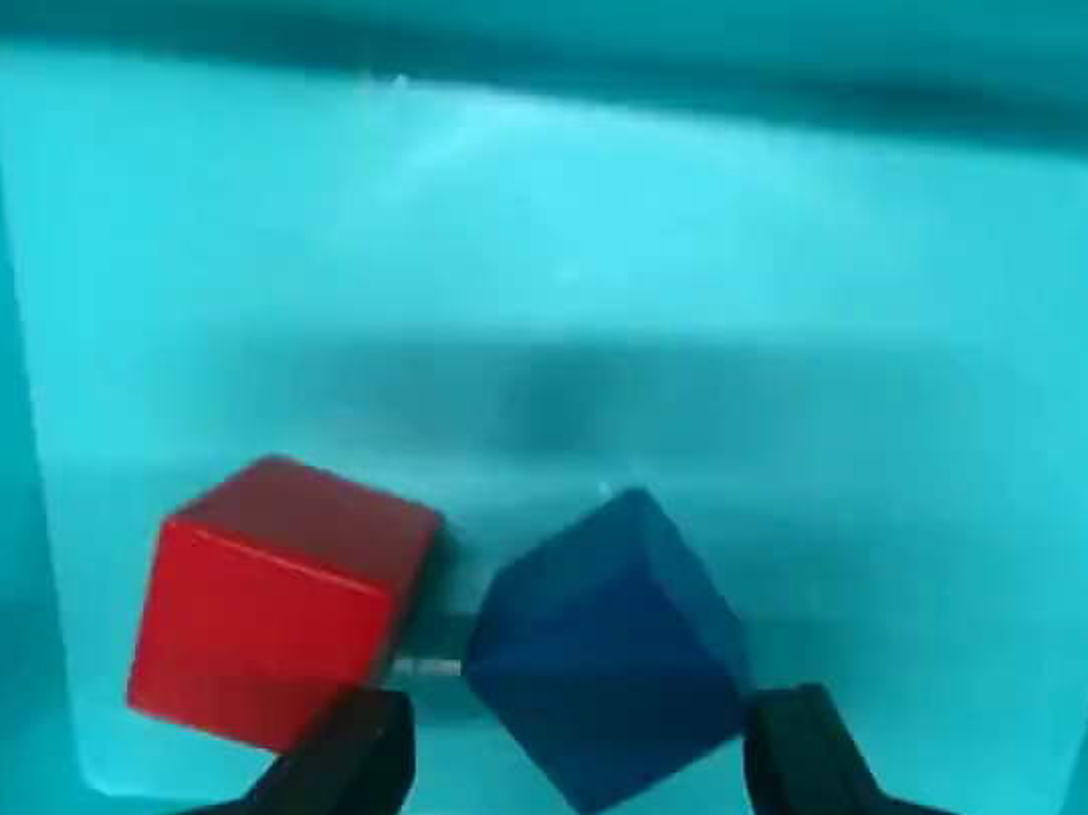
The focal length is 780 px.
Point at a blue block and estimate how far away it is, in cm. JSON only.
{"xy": [608, 656], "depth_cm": 16.7}
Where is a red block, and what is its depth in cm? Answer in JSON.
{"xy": [285, 571], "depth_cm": 16.0}
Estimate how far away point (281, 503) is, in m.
0.181
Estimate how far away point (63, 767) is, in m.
0.225
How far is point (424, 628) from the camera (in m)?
0.219
